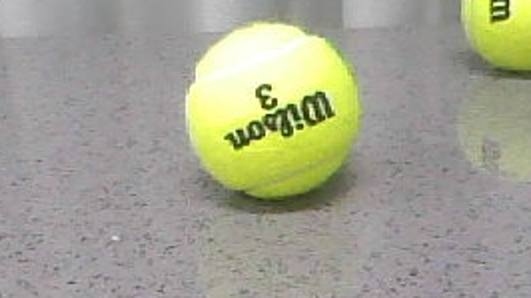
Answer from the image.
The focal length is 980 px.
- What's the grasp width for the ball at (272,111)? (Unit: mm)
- roughly 67 millimeters
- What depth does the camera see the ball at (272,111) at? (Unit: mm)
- roughly 358 millimeters
